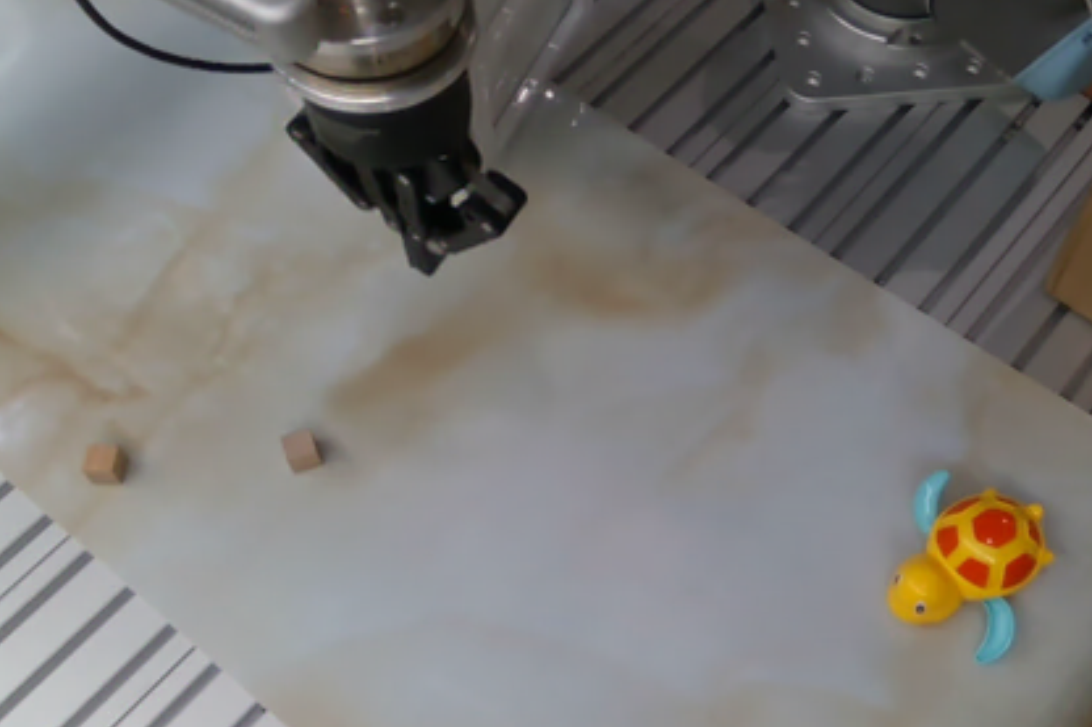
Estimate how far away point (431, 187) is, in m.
0.576
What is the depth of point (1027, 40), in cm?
87.6
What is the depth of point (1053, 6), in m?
0.843
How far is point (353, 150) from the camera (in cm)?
53.0
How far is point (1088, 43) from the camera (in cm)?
84.9
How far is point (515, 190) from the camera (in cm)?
57.7
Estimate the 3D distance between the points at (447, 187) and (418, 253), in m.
0.083
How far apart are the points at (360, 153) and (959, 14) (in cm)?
55.4
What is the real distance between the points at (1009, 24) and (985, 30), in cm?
2.6
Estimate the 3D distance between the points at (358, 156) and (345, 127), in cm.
1.8
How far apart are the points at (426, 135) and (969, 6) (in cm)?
53.0
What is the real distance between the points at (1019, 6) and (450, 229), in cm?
48.1
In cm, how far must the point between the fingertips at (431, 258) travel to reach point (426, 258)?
2.2
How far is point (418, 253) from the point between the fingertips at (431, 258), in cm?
2.4
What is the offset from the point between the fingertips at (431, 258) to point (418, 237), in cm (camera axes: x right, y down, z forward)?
0.1, -0.7, -4.3
